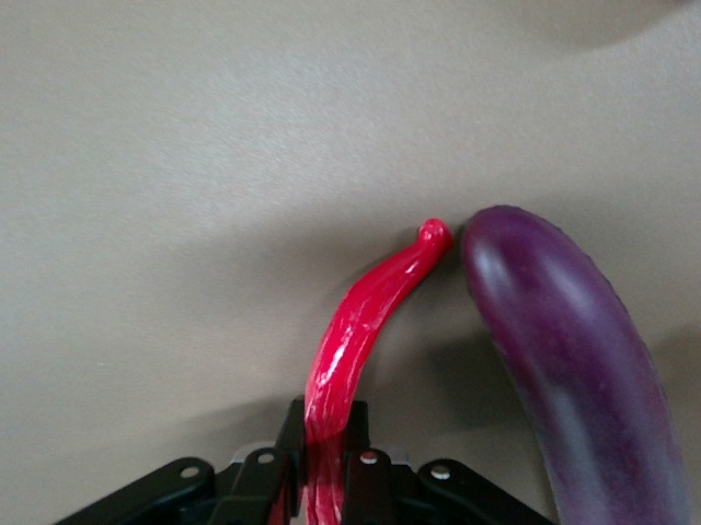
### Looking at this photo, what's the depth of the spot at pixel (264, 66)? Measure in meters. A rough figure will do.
0.14 m

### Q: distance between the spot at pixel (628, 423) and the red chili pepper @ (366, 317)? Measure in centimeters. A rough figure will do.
8 cm

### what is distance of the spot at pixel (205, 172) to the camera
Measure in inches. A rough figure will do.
6 in

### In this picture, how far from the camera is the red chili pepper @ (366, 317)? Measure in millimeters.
133 mm

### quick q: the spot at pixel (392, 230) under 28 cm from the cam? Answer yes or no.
Yes

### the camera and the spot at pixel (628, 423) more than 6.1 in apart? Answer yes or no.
No

